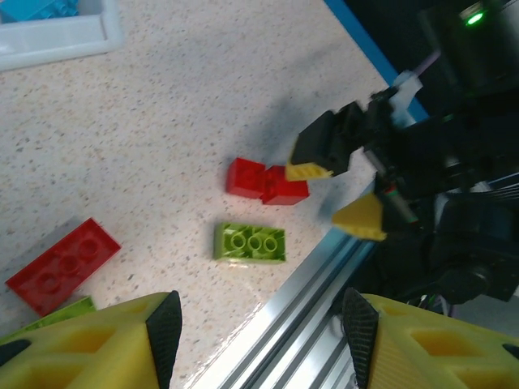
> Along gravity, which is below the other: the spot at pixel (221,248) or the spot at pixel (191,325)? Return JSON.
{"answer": "spot at pixel (191,325)"}
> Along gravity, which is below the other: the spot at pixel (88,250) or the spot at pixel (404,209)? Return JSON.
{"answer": "spot at pixel (88,250)"}
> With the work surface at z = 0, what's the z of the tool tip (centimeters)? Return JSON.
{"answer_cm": 18.7}
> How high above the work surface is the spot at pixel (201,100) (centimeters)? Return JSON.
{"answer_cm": 0.0}
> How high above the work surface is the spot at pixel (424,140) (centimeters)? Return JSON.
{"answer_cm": 15.6}
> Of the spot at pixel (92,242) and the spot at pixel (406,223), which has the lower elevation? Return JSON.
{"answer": "spot at pixel (92,242)"}
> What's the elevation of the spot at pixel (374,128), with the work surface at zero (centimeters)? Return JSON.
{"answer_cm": 14.0}
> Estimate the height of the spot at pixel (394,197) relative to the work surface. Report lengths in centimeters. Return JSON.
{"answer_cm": 12.1}
